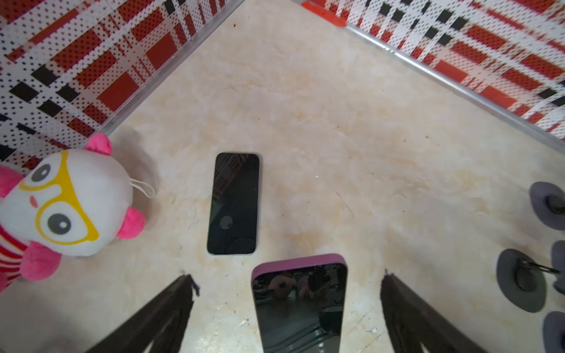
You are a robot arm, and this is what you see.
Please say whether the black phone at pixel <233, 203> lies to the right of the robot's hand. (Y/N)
N
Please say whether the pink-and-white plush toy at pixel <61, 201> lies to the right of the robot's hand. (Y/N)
N
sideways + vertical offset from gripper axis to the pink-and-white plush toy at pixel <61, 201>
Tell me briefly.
Move the gripper 24.3 cm left and 3.4 cm down.
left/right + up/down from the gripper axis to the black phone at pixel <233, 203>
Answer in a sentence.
It's 7.9 cm left and 8.6 cm down in the gripper's frame.
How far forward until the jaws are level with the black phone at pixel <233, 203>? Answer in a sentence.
The remaining forward travel before the fingers are even with the black phone at pixel <233, 203> is 19.4 cm.
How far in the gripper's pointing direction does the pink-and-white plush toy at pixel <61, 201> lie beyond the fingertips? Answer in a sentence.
The along-axis distance from the fingertips to the pink-and-white plush toy at pixel <61, 201> works out to 12.2 cm.
